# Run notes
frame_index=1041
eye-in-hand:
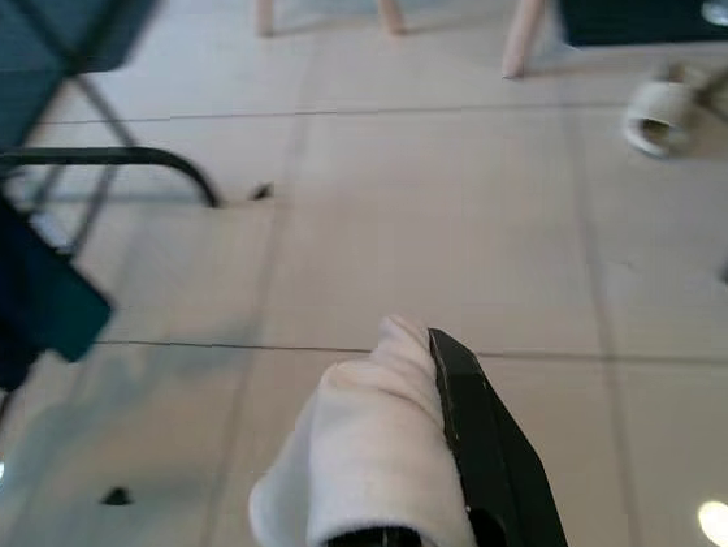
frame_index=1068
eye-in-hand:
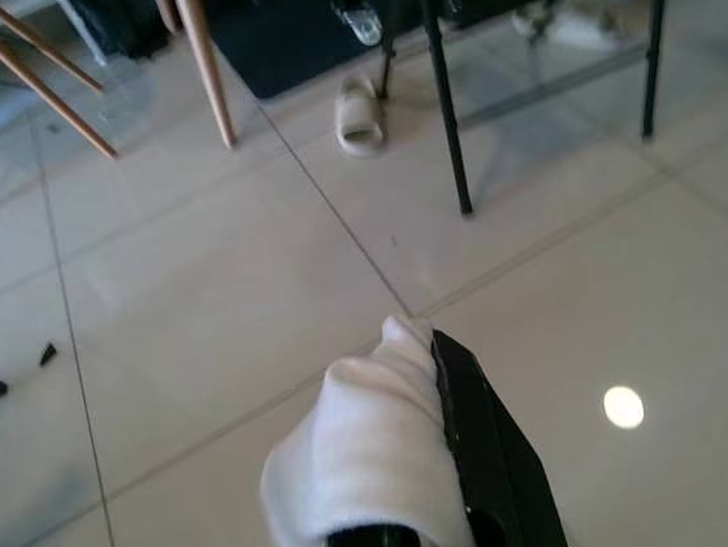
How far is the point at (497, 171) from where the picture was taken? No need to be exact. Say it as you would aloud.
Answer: Forty-one inches.
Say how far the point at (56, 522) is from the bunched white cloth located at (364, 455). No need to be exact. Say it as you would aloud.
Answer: Thirty-nine inches.
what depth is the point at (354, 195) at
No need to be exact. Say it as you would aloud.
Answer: Forty-three inches.
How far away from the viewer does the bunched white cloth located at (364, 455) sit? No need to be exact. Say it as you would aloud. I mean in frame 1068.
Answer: Three inches.
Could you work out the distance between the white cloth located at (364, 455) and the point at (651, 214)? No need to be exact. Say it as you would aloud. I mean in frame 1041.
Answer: Thirty-seven inches.
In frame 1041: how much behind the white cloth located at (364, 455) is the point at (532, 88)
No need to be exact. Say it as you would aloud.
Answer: Thirty-nine inches.
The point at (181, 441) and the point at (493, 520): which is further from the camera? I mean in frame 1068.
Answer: The point at (181, 441).
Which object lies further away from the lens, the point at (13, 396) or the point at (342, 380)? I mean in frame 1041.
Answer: The point at (13, 396).
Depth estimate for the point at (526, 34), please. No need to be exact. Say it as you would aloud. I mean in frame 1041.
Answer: Thirty-eight inches.
